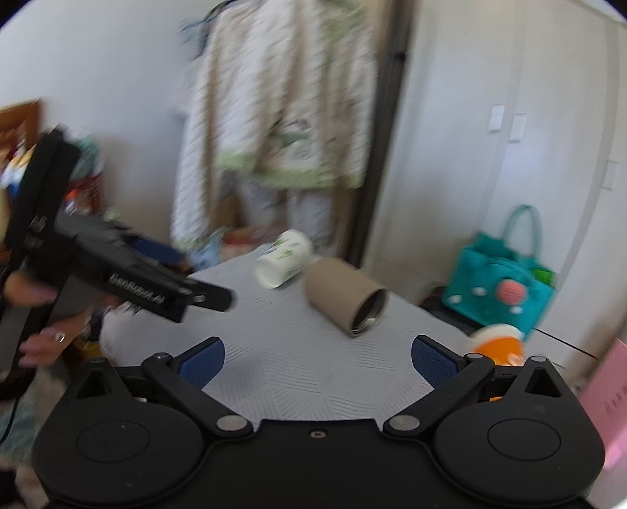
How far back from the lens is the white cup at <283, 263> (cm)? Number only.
43.9
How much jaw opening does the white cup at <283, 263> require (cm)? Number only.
6.4
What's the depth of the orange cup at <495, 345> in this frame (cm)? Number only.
30.7
